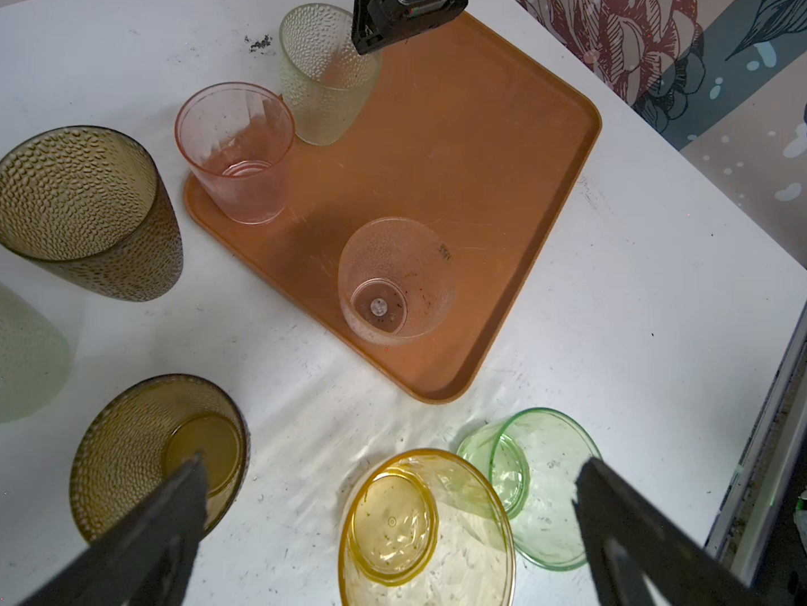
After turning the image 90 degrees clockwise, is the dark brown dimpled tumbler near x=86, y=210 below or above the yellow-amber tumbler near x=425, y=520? above
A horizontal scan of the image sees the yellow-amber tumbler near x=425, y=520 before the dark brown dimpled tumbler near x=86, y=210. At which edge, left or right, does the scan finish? left
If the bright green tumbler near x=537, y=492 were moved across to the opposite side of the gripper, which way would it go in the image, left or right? left
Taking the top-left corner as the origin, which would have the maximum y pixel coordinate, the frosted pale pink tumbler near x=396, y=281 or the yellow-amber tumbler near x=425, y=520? the yellow-amber tumbler
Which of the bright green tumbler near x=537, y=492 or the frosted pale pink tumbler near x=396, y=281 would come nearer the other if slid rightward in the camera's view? the frosted pale pink tumbler
